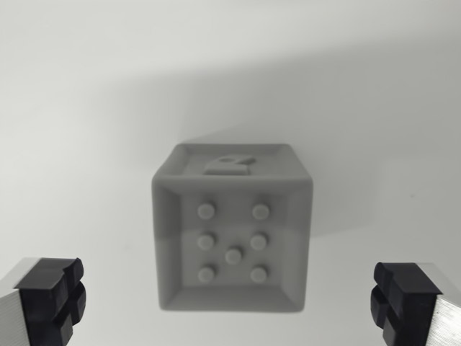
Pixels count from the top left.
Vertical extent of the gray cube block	0.052 metres
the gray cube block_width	0.055 metres
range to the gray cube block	0.132 metres
